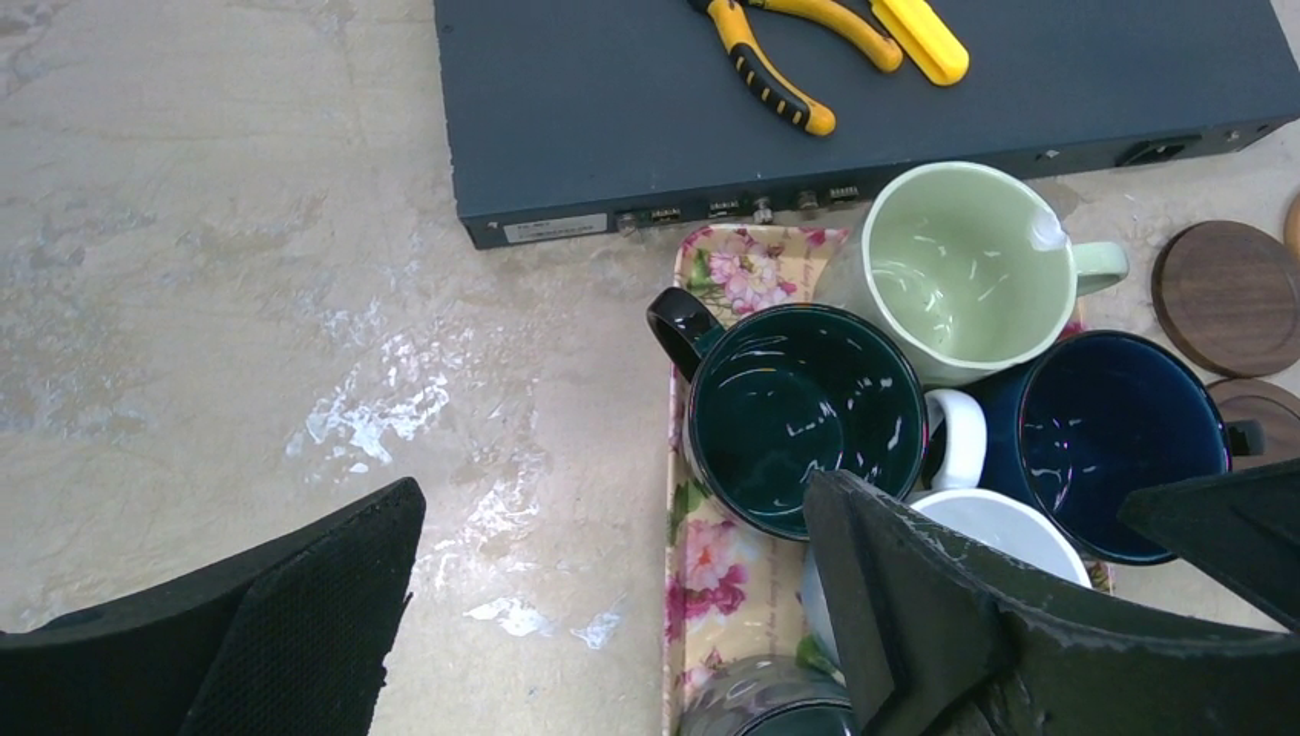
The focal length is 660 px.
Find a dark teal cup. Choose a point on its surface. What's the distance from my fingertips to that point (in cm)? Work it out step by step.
Where the fingertips would meet: at (625, 486), depth ≈ 14.8 cm
Dark teal cup: at (805, 402), depth ≈ 31.4 cm
Ahead = object depth - fingertip depth = 31.4 - 14.8 = 16.6 cm
Right of the fingertips ≈ 7.7 cm
Down from the fingertips ≈ -1.2 cm
Distance = √(ahead² + right² + down²) = √(16.6² + 7.7² + (-1.2)²) = 18.3 cm
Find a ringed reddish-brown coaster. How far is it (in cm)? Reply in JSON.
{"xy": [1225, 275], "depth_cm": 35.9}
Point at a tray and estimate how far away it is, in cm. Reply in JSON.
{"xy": [747, 267], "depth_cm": 34.3}
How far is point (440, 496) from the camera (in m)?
0.312
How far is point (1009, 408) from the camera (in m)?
0.250
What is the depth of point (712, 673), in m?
0.298
